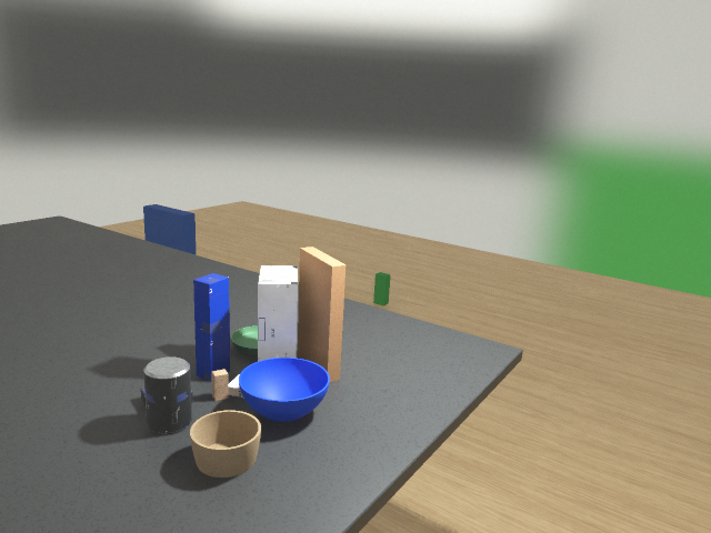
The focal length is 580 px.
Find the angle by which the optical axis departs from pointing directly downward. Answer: 73 degrees
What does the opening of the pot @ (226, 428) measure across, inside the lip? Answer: 100 mm
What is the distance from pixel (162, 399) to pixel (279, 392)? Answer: 228 mm
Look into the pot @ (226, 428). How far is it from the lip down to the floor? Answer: 51 mm
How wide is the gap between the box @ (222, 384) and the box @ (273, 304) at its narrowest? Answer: 70 mm
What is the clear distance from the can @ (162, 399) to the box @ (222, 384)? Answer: 62 mm
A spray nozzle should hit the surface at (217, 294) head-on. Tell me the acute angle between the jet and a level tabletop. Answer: 0 degrees
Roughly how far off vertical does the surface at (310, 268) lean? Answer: 0 degrees
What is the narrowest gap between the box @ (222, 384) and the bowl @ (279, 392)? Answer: 35 mm
